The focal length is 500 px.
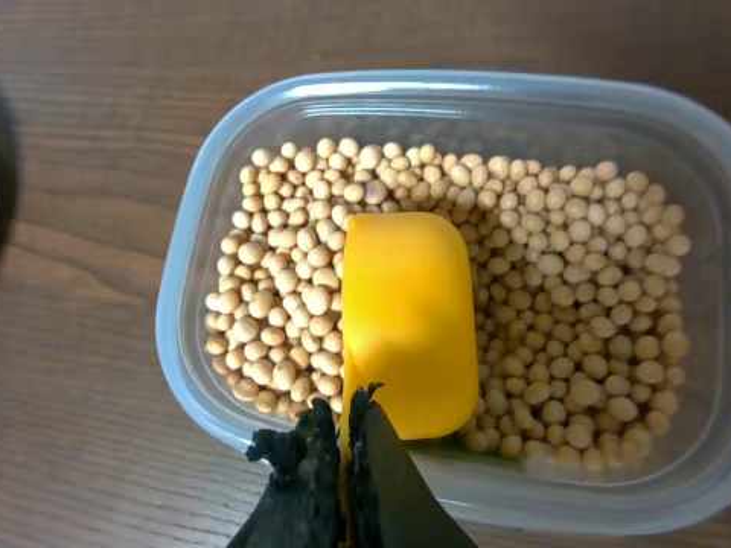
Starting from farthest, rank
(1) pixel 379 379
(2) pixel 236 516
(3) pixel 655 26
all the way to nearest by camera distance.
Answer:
1. (3) pixel 655 26
2. (2) pixel 236 516
3. (1) pixel 379 379

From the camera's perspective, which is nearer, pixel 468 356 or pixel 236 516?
pixel 468 356

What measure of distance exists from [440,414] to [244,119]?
107 millimetres

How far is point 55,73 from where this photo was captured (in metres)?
0.267

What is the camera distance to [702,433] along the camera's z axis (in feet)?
0.403

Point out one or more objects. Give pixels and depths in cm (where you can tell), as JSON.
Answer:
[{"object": "clear tub", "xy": [183, 267]}, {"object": "yellow scoop", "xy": [408, 318], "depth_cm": 11.8}]

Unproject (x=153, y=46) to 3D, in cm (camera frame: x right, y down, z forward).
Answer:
(-11.6, -12.5, 26.0)

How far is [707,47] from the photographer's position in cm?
21.4

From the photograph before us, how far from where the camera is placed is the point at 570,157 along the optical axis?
15.9 cm

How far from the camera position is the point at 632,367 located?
0.144m

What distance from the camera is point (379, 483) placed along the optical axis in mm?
64

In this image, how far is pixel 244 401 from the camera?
0.463ft

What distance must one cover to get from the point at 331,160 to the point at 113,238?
133 millimetres

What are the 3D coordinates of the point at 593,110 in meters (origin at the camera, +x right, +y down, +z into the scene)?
(0.065, -0.047, 0.147)

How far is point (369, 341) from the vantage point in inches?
4.55

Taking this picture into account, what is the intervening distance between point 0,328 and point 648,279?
276 mm

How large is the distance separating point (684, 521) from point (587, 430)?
29mm

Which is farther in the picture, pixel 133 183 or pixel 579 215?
pixel 133 183
